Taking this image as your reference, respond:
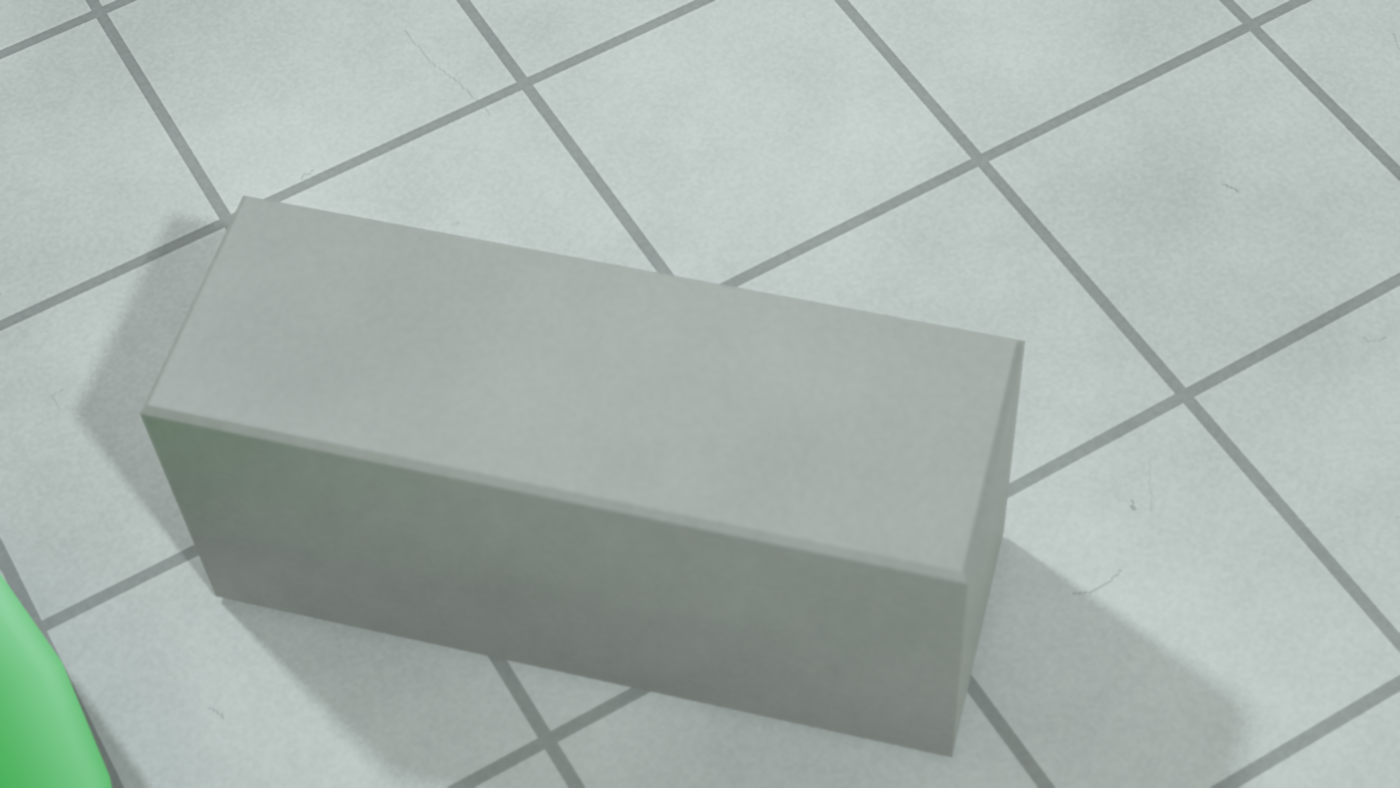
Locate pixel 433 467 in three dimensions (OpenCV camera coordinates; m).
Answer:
(-0.029, 0.008, 0.269)

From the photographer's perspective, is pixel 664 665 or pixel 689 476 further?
pixel 664 665

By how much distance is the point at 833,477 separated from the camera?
0.265m

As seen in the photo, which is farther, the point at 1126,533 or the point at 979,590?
the point at 1126,533

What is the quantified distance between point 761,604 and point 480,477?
3.5cm

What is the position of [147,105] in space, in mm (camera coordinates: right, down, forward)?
(-81, -42, 358)

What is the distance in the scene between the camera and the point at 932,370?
273 millimetres

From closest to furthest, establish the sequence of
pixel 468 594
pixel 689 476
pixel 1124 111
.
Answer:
pixel 689 476 < pixel 468 594 < pixel 1124 111

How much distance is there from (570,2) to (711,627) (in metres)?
0.123

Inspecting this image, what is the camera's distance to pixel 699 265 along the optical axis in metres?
0.337

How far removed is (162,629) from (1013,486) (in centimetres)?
11.0

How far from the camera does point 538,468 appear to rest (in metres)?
0.268

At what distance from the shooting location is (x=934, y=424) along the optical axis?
0.269m

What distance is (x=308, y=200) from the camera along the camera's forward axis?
0.347 m

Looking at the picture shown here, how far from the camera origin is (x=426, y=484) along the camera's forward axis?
271 mm

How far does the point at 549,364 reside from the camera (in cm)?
27.6

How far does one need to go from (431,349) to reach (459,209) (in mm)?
70

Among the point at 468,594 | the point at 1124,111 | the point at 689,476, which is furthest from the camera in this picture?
the point at 1124,111

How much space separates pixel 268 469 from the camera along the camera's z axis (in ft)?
0.912

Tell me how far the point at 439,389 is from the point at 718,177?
84mm

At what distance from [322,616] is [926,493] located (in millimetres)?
85

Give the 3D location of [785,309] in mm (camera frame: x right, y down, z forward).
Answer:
(10, -10, 279)
